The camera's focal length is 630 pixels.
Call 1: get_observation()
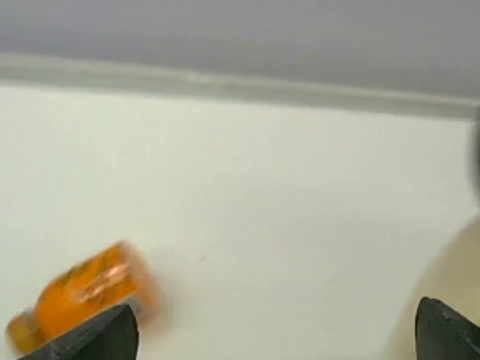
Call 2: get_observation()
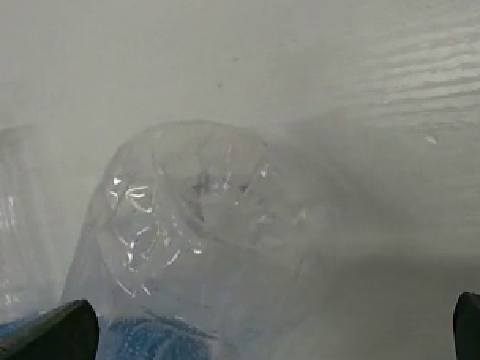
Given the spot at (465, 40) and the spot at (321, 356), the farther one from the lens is the spot at (321, 356).
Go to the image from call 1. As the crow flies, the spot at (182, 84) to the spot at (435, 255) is 12.9 in.
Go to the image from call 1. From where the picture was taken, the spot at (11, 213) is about 23.9 in away.
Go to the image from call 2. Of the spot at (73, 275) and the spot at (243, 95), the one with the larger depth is the spot at (73, 275).
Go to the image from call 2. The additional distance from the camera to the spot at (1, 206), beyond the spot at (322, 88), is 5.5 in.
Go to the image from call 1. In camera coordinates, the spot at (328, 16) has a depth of 23.9 in.
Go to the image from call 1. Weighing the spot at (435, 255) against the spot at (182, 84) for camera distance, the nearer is the spot at (435, 255).
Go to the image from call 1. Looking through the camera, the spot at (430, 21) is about 23.3 in away.
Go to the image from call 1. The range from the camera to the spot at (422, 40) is 24.1 in.
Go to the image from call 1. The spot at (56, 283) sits 19.9 in from the camera.
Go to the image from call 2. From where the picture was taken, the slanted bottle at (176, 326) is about 8.4 in away.
